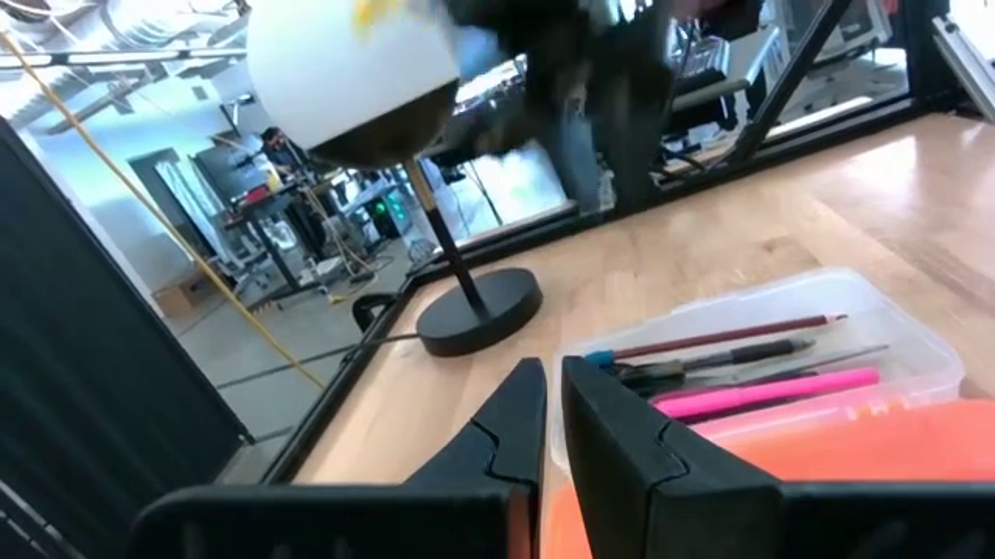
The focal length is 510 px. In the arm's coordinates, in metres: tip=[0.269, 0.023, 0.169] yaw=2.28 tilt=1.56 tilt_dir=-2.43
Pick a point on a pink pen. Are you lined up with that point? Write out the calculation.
Pink pen: at (720, 401)
Where the gripper would land if lowered vertically: below the picture
Offset right in the picture ≈ 0.070 m
Offset up in the picture ≈ 0.174 m
Picture right, in the arm's axes = (cos(yaw), sin(yaw)) = (cos(2.28), sin(2.28)) = (-0.651, 0.759)
Picture up, in the arm's axes = (-sin(yaw), cos(yaw)) = (-0.759, -0.651)
Move = offset right · picture right + offset up · picture up = 0.070 · (-0.651, 0.759) + 0.174 · (-0.759, -0.651) = (-0.178, -0.060) m
Goal = tip + move = (0.269, 0.023) + (-0.178, -0.060) = (0.091, -0.037) m
Length of the move = √((-0.178)² + (-0.060)²) = 0.188 m
Lined up (within 0.02 m)? 0.188 ≥ 0.02, so no
